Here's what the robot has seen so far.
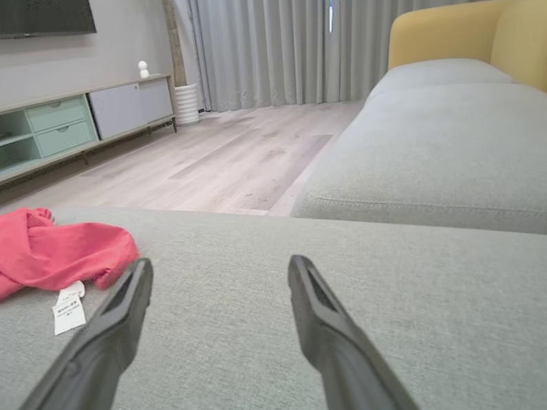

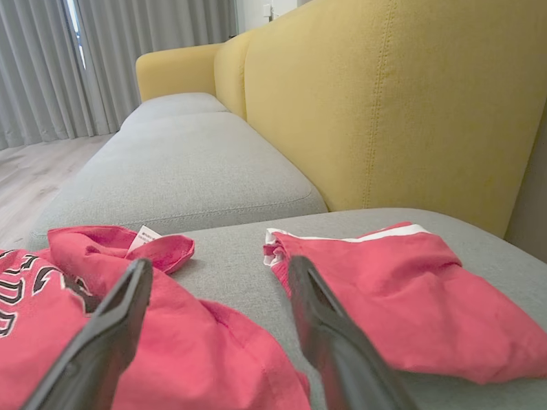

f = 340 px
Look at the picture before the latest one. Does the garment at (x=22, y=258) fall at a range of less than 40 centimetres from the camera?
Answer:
yes
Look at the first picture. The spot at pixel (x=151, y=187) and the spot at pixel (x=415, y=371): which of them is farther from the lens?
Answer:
The spot at pixel (x=151, y=187) is more distant.
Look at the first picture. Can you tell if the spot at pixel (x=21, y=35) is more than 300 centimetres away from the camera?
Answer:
no
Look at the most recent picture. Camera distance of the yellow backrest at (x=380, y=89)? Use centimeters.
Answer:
That's 54.6 centimetres.
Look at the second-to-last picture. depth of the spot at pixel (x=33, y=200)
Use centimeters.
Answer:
About 173.7 centimetres from the camera.
